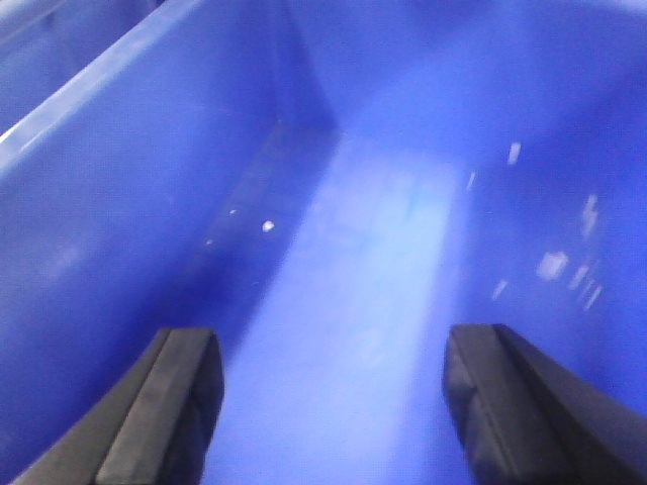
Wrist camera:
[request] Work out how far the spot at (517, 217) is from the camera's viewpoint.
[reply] 42.6 centimetres.
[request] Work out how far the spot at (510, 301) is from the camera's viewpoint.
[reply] 37.2 centimetres.
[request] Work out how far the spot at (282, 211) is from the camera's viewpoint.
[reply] 42.3 centimetres.
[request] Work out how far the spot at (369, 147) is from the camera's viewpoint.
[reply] 47.8 centimetres.
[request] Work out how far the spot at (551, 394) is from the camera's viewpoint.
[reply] 8.2 centimetres.
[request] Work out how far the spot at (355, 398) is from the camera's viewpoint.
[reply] 32.2 centimetres.
